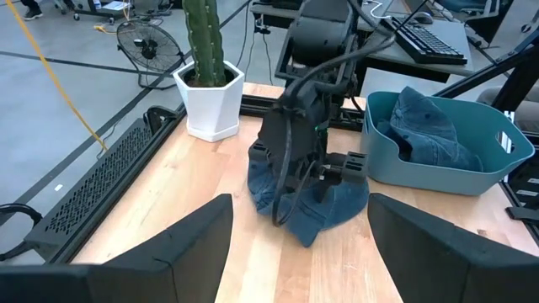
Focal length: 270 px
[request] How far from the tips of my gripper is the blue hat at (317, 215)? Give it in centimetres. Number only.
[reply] 36.0
